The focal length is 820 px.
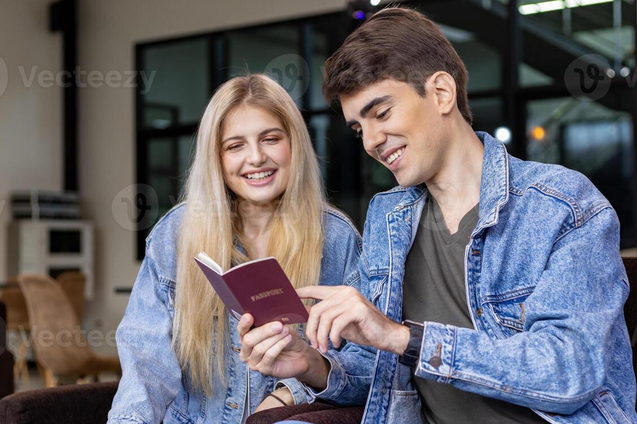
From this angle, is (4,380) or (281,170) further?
(4,380)

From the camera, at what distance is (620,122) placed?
20.1 feet

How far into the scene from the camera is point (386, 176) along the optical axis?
721 cm

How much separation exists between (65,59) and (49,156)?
1.08 metres

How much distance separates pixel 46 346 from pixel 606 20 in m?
4.53

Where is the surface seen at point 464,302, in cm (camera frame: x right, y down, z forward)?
(29, 18, 163)

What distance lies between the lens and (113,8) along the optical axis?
8.90 m

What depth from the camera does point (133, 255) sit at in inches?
337

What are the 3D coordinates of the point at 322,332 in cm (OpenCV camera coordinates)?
(1, 21, 141)

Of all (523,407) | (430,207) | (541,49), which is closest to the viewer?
(523,407)

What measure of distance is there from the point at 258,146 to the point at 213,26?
21.1 ft

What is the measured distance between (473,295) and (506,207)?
0.18 metres

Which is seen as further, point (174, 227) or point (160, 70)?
point (160, 70)

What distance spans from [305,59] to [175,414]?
19.5ft

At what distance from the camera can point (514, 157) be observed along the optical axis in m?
1.68

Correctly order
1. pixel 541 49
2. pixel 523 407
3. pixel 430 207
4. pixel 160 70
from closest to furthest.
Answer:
pixel 523 407 < pixel 430 207 < pixel 541 49 < pixel 160 70

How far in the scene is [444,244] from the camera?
1712 mm

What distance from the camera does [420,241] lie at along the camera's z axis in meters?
1.76

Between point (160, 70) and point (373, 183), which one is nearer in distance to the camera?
point (373, 183)

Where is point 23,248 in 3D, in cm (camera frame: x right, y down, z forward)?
(-294, 37, 824)

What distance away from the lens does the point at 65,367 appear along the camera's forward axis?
4686mm

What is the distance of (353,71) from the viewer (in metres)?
1.68

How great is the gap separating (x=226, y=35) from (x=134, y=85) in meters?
1.29
